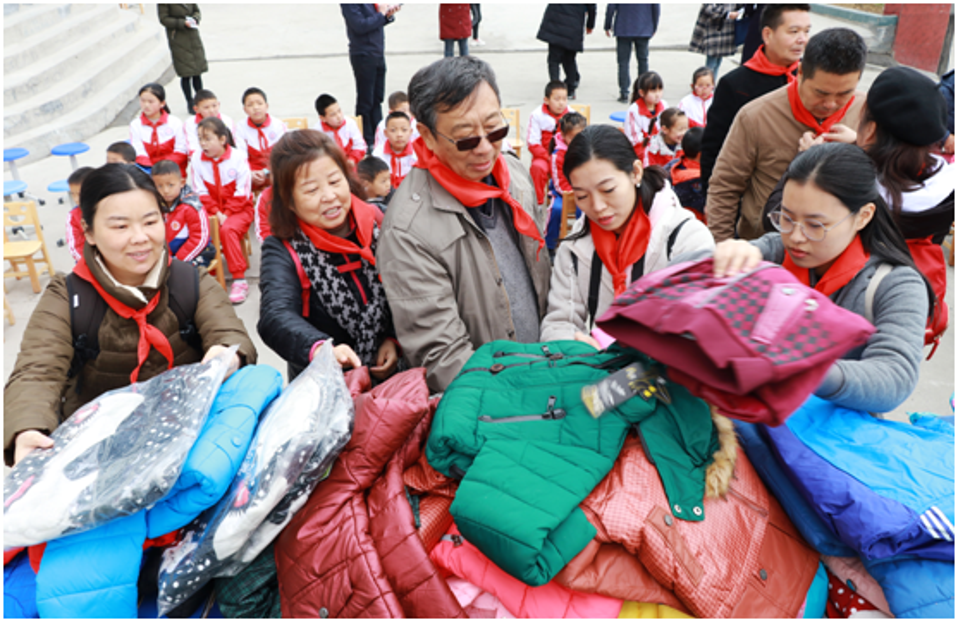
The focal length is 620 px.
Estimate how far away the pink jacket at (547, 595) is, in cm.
114.3
